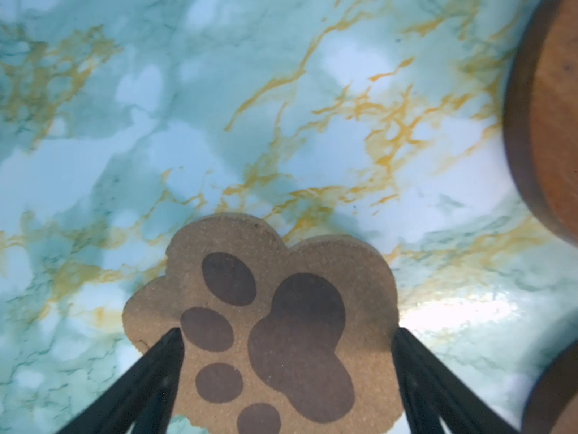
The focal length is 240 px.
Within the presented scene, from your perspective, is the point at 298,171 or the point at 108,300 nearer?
the point at 298,171

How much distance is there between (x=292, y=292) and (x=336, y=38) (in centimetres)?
8.9

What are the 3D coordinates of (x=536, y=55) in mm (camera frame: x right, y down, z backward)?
(71, -43, -68)

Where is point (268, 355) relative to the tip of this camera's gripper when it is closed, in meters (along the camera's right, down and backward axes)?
(-0.007, 0.011, -0.012)

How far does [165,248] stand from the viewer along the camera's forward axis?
10.9 cm

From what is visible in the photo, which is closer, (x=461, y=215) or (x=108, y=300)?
(x=461, y=215)

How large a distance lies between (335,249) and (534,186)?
0.216 feet

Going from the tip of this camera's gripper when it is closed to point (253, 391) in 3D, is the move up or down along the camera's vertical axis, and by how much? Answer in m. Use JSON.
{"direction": "down", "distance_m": 0.029}

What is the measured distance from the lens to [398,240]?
0.10 metres

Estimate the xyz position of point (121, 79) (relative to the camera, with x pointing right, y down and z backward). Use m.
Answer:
(-0.066, -0.051, -0.091)

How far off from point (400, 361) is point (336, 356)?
2.5cm

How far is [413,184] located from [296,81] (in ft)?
0.18

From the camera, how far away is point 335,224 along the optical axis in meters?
0.10

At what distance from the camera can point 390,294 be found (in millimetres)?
98

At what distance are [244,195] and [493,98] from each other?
9.3 centimetres

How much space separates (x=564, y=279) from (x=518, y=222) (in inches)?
1.09

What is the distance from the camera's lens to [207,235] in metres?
0.10

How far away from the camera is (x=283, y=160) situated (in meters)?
0.09

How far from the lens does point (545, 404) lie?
0.10m

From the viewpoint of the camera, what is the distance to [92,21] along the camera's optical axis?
8.7 centimetres

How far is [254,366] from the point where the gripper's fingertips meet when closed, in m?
0.03

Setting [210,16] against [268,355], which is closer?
[210,16]

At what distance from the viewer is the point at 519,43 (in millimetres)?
75

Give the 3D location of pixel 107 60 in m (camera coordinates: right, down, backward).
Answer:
(-0.071, -0.057, -0.090)

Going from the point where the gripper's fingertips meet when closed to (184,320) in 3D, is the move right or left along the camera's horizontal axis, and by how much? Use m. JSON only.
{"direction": "left", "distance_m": 0.045}
